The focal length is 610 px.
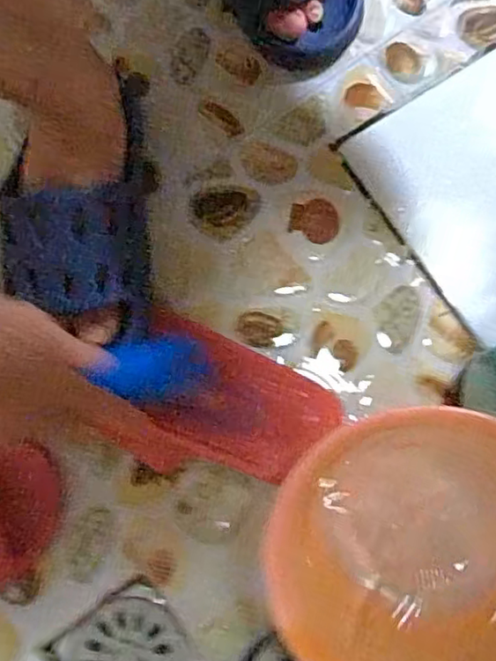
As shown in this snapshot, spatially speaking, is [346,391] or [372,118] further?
[372,118]

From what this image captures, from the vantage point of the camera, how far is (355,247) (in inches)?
20.42

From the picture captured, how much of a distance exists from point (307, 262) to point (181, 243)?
0.347 ft

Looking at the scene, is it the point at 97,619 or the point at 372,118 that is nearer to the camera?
the point at 97,619

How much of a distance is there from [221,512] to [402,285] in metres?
0.236

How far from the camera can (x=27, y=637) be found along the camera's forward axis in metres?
0.456

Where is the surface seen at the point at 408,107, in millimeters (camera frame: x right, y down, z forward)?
(140, -195, 542)

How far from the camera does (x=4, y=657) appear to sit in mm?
452

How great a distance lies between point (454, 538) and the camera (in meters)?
0.332

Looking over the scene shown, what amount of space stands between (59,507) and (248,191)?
0.301 metres

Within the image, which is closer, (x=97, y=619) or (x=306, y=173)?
(x=97, y=619)

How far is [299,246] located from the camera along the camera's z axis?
0.519 meters

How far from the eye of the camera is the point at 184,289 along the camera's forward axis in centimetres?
49.7

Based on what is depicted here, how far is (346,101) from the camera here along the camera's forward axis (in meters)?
0.547

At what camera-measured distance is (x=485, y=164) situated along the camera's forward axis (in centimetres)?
53.7

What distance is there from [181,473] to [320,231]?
9.05 inches

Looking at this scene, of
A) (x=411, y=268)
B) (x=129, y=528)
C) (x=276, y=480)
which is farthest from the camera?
(x=411, y=268)

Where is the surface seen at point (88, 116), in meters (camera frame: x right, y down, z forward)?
(-0.120, -0.161, 0.463)

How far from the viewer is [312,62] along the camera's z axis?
55.2 centimetres

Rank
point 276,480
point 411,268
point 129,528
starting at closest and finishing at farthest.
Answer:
1. point 276,480
2. point 129,528
3. point 411,268

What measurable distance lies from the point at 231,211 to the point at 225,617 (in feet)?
1.062

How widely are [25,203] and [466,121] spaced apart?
1.251 ft

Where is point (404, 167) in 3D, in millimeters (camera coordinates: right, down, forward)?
(135, -141, 533)
